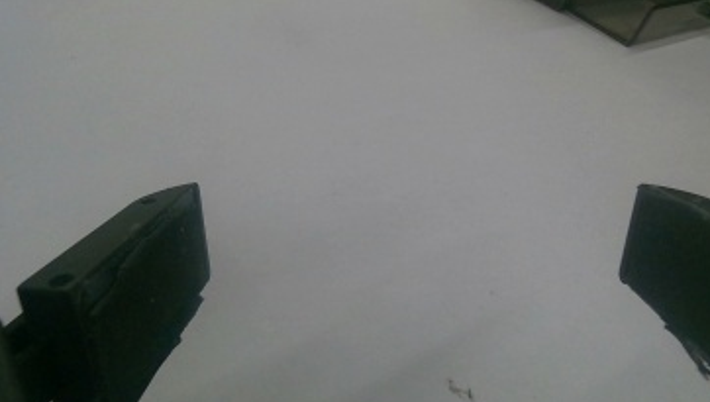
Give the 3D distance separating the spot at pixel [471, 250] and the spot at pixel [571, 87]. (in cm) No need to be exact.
That's roughly 17 cm.
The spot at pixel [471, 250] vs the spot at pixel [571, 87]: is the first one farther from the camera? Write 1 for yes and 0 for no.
0
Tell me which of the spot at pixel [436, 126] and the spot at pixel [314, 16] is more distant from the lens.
The spot at pixel [314, 16] is the farther one.
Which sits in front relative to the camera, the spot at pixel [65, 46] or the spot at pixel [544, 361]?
The spot at pixel [544, 361] is closer.
